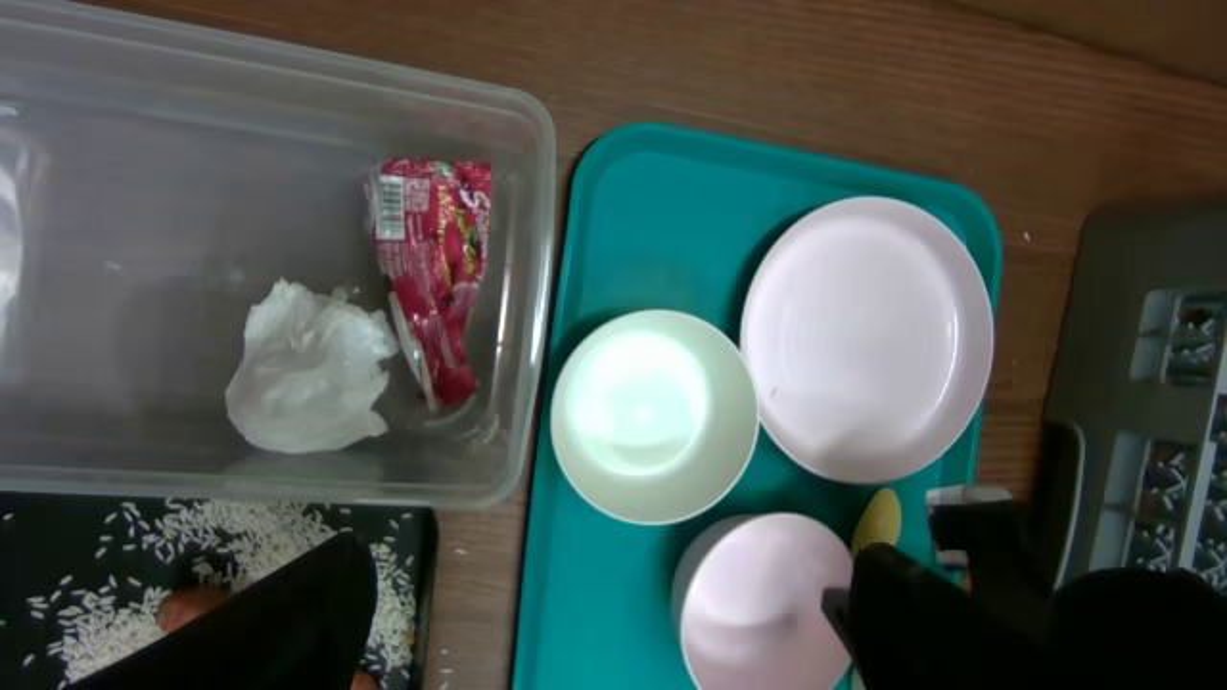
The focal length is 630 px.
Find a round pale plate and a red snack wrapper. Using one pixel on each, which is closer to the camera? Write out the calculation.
Round pale plate: at (867, 322), depth: about 42.2 cm
Red snack wrapper: at (428, 194), depth: about 33.9 cm
Comparison: 33.9 < 42.2
Closer to the camera: red snack wrapper
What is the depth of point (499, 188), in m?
0.362
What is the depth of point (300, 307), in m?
0.323
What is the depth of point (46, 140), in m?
0.324
